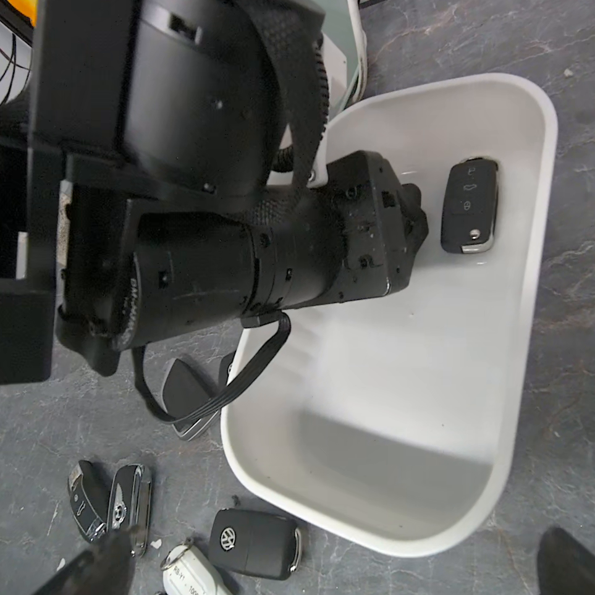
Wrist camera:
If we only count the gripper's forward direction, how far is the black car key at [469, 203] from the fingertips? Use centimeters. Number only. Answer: 20.7
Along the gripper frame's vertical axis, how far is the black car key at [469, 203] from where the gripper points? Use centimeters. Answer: 2.0 up
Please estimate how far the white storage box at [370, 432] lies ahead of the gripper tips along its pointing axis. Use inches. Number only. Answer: 5.4
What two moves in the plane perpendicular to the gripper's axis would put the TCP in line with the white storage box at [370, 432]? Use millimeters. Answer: 21 right, then 99 down
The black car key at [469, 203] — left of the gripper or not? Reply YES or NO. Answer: NO.
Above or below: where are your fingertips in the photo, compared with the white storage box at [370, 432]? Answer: Below.
